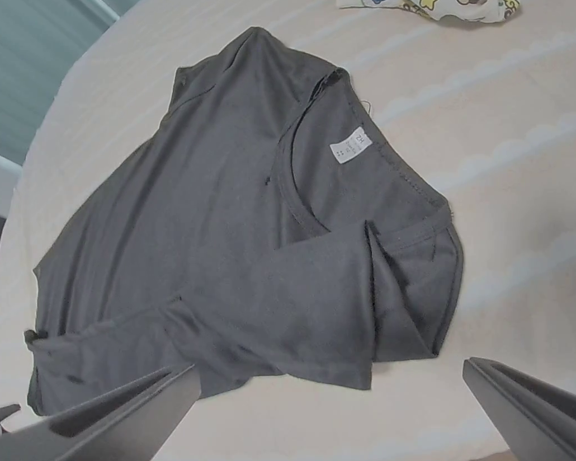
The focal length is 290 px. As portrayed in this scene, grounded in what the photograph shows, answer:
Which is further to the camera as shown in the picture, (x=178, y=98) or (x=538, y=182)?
(x=178, y=98)

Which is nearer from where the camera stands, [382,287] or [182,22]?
[382,287]

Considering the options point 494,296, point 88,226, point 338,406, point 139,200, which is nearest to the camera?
point 494,296

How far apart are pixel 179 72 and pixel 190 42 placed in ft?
0.476

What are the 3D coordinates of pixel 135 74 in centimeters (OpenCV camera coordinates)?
(-33.0, -32.3, 53.7)

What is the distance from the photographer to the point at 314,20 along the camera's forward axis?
0.306 m

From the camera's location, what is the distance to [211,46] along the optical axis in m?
0.407

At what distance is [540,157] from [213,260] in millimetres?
269

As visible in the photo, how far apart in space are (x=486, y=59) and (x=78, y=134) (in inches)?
31.53

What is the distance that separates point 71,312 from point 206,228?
27.8 centimetres

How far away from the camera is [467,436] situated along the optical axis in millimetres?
129

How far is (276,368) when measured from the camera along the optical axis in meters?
0.190

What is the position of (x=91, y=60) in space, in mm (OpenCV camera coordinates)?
(-773, -639, 909)

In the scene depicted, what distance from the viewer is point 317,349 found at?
17.1cm

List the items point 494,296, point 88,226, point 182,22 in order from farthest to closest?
1. point 182,22
2. point 88,226
3. point 494,296

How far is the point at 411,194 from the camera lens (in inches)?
7.28

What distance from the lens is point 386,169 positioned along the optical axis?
20.1cm

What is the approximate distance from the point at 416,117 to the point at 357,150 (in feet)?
0.180

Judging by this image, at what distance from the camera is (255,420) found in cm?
19.2

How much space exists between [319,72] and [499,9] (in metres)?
0.180

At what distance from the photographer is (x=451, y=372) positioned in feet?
0.471

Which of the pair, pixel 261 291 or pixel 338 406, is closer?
pixel 338 406

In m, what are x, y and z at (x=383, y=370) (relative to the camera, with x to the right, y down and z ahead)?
(0.058, 0.087, 0.163)
